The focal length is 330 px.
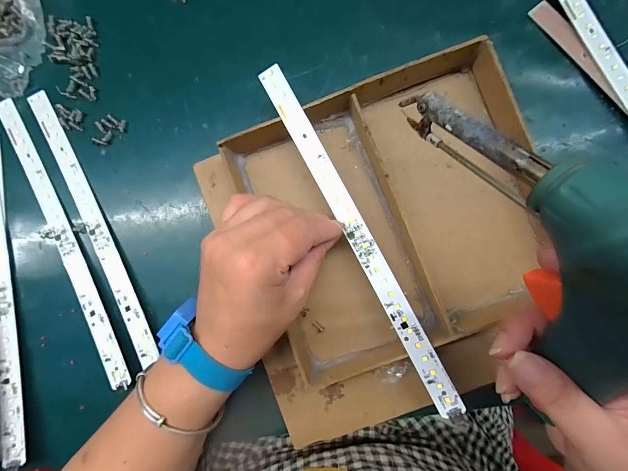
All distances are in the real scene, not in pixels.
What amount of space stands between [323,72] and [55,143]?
25.4cm

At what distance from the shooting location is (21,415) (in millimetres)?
277

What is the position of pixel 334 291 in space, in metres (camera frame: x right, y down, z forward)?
(0.017, 0.047, 0.274)

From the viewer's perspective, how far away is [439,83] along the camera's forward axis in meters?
0.281

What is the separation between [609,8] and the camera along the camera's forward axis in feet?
0.912

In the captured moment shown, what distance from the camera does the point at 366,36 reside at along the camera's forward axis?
0.289 meters

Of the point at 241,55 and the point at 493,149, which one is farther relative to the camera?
the point at 241,55

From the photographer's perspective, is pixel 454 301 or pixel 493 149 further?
pixel 454 301

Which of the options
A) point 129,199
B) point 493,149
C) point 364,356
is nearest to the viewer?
point 493,149

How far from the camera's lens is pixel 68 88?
0.300 metres

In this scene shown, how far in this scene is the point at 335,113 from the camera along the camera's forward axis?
0.279m

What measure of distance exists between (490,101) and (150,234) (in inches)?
12.22

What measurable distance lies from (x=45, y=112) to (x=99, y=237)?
0.132 metres

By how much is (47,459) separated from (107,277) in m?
0.158

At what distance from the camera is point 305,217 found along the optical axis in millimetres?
215

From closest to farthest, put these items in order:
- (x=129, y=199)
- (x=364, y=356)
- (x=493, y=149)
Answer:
1. (x=493, y=149)
2. (x=364, y=356)
3. (x=129, y=199)

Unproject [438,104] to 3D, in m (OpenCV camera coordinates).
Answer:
(0.069, -0.073, 0.182)

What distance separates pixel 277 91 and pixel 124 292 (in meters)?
0.212

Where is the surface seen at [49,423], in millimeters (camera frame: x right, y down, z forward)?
(-227, 161, 279)

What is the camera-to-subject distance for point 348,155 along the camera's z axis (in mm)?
280

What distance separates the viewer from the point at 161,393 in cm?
21.5

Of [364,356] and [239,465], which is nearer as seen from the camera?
[364,356]

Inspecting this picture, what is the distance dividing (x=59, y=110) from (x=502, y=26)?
40.3cm
